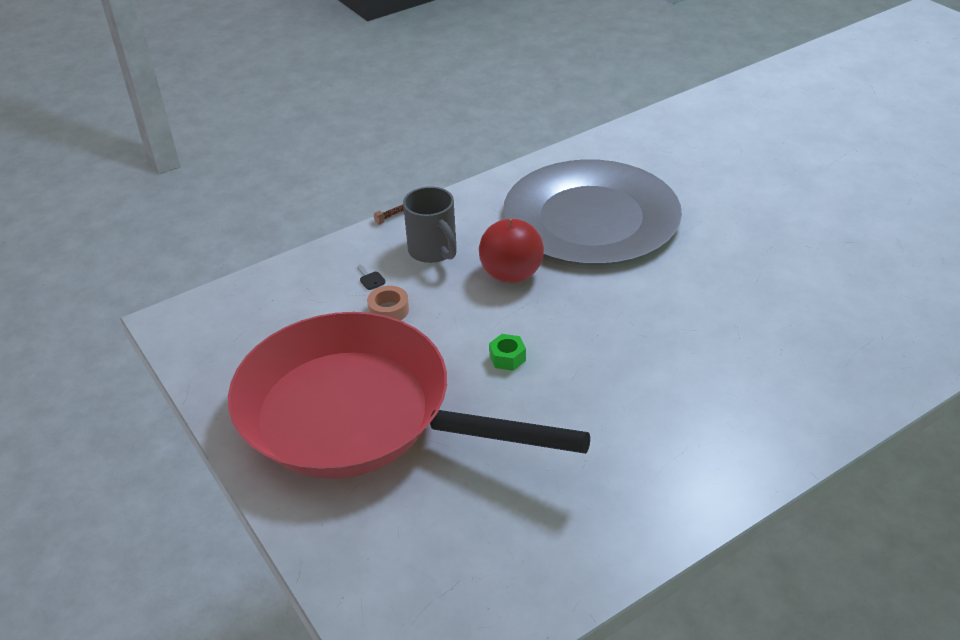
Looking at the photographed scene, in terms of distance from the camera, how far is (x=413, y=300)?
129.2 centimetres

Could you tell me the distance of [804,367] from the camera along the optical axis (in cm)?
118.0

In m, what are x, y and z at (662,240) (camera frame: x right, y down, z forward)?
(0.240, -0.104, 1.344)

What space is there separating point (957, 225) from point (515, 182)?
1.978 feet

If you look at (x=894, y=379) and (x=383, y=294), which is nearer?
(x=894, y=379)

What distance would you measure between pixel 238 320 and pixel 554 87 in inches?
79.95

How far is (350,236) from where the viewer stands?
54.99 inches

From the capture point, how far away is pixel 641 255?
4.333 feet

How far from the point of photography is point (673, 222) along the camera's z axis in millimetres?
1373

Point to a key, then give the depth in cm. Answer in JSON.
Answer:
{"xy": [371, 279], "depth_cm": 132.1}

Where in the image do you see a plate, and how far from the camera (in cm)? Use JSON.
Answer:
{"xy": [595, 210], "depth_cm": 141.6}

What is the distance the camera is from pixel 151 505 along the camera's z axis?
6.412 ft

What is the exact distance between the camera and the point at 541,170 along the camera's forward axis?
1476 millimetres

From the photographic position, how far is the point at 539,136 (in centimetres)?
289.8

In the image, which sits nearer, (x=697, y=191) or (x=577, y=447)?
(x=577, y=447)

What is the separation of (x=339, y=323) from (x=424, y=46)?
2303mm

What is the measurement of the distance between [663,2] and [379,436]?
9.167 feet

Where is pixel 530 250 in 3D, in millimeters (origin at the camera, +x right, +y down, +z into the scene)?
(62, -86, 1265)

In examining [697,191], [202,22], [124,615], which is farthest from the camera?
[202,22]
